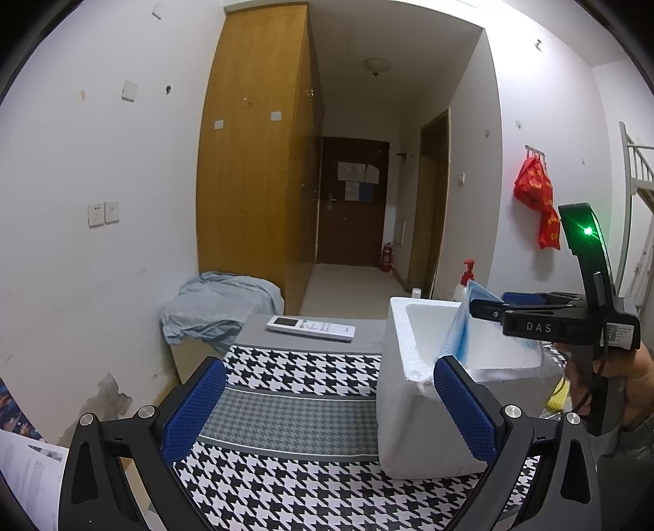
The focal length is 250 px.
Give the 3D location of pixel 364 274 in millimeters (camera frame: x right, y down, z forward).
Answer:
(527, -147, 3672)

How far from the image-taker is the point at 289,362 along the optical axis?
443mm

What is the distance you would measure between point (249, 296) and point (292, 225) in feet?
1.931

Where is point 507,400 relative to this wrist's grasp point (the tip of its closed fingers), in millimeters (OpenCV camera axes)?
(160, 69, 35)

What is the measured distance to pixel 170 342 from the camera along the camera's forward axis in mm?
1020

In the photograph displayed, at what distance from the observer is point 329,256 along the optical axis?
4035 millimetres

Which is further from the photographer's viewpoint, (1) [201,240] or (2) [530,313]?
(1) [201,240]

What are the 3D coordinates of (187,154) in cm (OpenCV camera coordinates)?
(-81.0, -74.8, 113.9)

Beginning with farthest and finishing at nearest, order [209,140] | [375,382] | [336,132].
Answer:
1. [336,132]
2. [209,140]
3. [375,382]

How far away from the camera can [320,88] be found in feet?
8.107

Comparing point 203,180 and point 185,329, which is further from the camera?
point 203,180

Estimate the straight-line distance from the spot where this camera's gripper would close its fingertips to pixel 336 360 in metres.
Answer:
0.342

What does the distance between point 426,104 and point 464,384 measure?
315.3cm

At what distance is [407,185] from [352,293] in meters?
1.656

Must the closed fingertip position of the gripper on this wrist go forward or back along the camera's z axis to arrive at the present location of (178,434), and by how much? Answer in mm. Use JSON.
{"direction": "back", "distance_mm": 67}

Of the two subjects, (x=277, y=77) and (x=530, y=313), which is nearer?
(x=530, y=313)

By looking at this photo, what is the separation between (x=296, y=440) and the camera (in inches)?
10.93

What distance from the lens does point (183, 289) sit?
129.0cm

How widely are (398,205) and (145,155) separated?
133.18 inches

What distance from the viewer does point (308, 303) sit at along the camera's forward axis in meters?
2.552

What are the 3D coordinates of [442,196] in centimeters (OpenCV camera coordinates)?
(107.8, -84.0, 212.5)

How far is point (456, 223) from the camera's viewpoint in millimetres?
1802

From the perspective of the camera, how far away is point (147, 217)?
3.007ft

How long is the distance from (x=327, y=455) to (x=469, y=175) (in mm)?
1960

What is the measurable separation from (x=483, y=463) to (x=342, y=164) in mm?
3959

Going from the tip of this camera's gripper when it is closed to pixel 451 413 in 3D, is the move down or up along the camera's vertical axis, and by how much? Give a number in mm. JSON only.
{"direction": "down", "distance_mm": 20}

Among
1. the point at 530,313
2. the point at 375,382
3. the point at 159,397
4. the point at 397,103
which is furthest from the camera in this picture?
the point at 397,103
